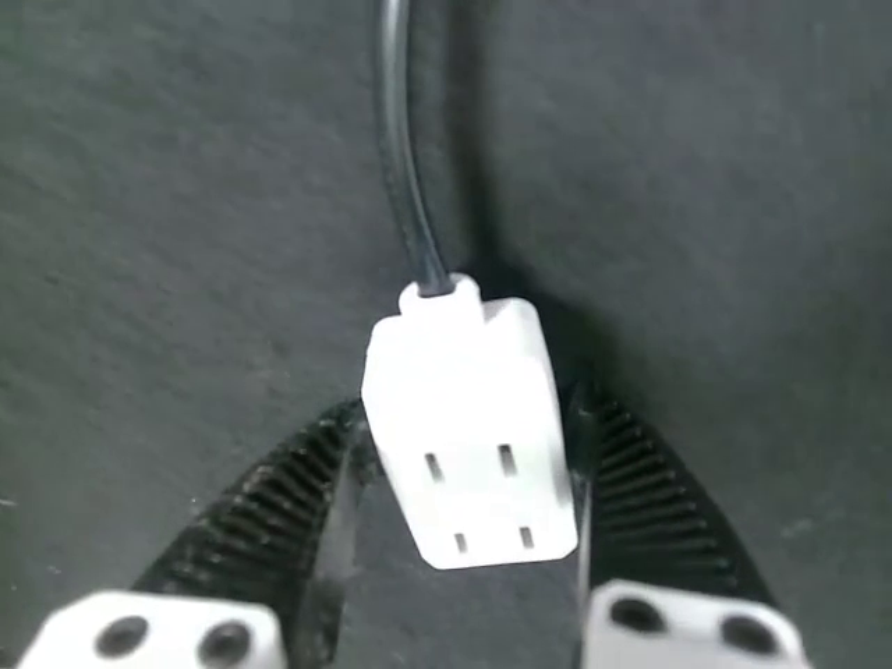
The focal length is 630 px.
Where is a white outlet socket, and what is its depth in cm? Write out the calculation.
Position in the image: (471, 431)
Edges: (372, 438), (558, 409)
Span in the image = √((558 − 372)² + (438 − 409)²) = 188 px
Real span ≈ 3.3 cm
Distance from the camera = focal length × real span / span in the image = 630 × 3.3 / 188 = 11.1 cm
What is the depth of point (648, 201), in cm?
11.1
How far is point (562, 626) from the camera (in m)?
0.179
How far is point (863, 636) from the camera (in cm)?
17.3
